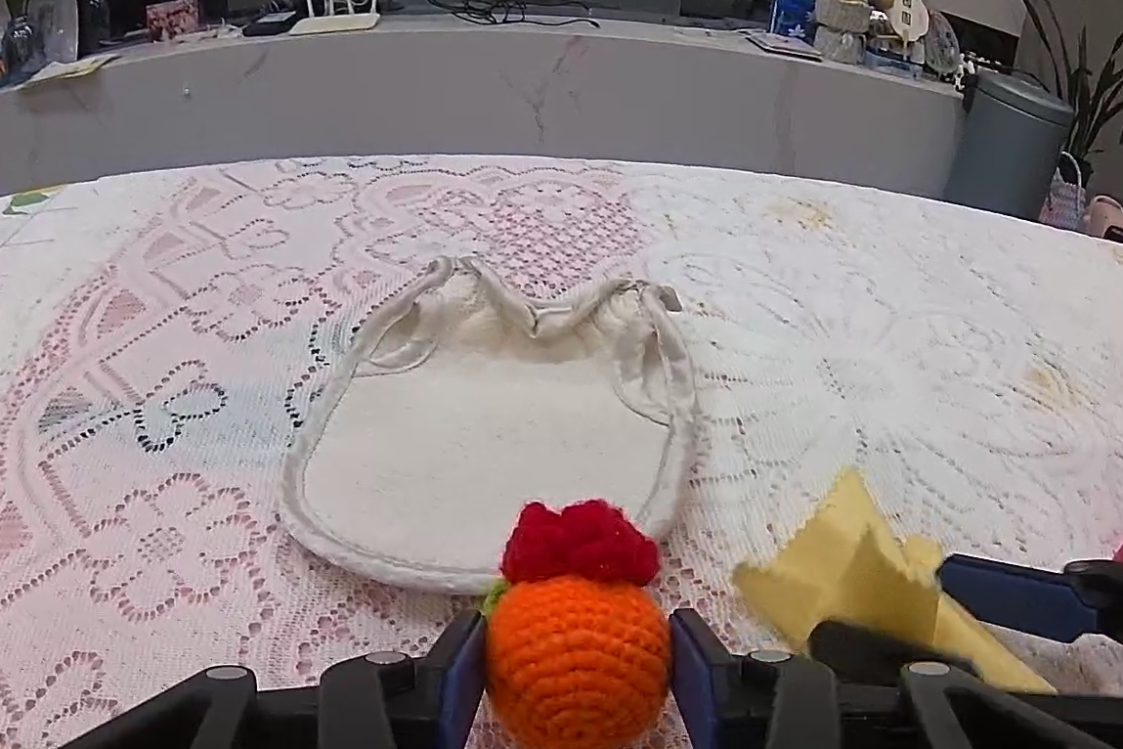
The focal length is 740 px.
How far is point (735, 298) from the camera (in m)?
0.331
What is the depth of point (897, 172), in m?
1.494
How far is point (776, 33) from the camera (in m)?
1.455
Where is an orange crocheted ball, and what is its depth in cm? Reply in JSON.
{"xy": [575, 649], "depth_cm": 12.9}
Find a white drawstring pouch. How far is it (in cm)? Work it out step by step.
Position in the image: (472, 403)
Edge pixels: (311, 407), (691, 456)
Size in the image = sqrt((691 - 311)^2 + (456 - 407)^2) = 383 px
Physical size ≈ 13.2 cm
Depth = focal length * physical size / size in the image = 740 * 13.2 / 383 = 25.5 cm
